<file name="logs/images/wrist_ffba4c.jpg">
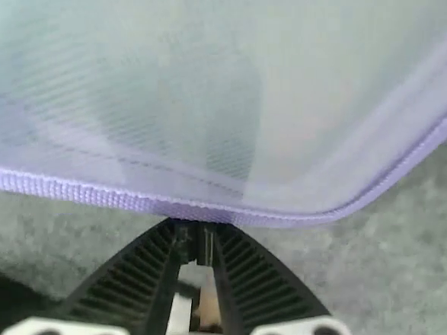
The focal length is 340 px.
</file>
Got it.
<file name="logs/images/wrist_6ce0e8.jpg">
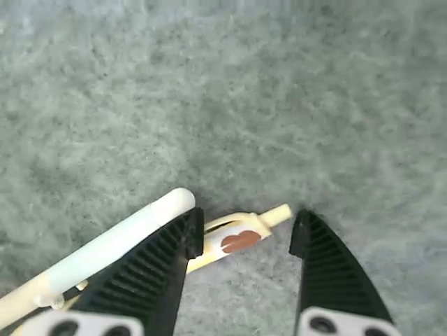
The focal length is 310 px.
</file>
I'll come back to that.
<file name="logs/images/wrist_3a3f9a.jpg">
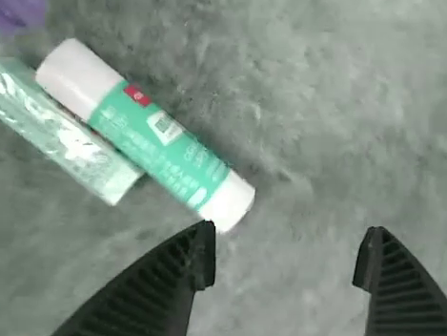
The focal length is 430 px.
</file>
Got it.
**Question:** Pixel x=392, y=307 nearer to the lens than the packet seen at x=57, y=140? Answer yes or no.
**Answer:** yes

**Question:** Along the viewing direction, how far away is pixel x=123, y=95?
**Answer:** Approximately 5.6 in.

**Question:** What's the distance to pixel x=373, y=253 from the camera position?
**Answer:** Around 4.5 in.

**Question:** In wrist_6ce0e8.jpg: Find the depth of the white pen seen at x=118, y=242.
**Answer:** Somewhere near 5.0 in.

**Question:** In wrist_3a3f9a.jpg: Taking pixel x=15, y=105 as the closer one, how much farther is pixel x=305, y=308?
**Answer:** Approximately 1.1 in.

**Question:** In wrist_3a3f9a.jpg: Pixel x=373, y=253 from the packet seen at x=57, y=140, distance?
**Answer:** About 4.2 in.

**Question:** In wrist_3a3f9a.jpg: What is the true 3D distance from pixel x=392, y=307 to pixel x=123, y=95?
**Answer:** Roughly 4.0 in.

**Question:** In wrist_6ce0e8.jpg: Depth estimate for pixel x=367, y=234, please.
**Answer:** The depth is 4.7 in.

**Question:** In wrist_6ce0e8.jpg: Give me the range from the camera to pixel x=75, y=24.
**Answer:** 4.4 in from the camera.

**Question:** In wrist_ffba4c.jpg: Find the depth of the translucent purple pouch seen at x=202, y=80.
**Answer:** That's 4.1 in.

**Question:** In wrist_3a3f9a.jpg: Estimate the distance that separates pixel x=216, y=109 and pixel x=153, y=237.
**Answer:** Around 2.2 in.

